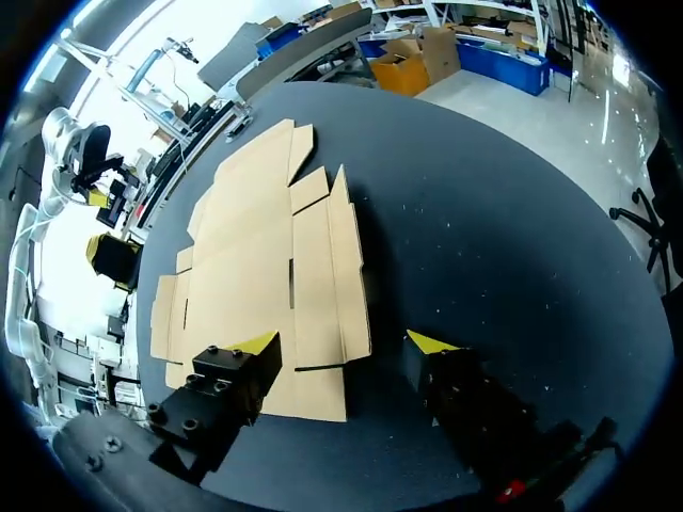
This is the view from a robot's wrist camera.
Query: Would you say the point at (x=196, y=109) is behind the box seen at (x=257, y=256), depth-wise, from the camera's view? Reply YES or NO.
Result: YES
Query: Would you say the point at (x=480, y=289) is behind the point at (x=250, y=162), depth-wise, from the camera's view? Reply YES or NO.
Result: NO
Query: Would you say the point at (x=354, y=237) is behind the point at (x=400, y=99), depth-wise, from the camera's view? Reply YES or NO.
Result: NO
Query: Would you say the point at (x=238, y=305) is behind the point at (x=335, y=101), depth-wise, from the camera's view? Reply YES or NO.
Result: NO
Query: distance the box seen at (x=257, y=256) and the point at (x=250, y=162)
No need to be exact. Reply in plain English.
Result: distance from the box seen at (x=257, y=256) to the point at (x=250, y=162) is roughly 188 mm
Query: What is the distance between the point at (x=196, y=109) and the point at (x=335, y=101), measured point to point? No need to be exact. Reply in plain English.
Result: The vector from the point at (x=196, y=109) to the point at (x=335, y=101) has a length of 1846 mm.
